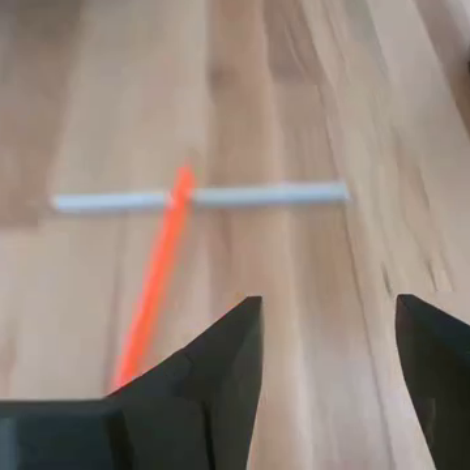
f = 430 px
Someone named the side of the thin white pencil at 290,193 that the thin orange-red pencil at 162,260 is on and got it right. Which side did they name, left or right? Left
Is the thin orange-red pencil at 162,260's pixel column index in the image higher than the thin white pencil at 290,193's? No
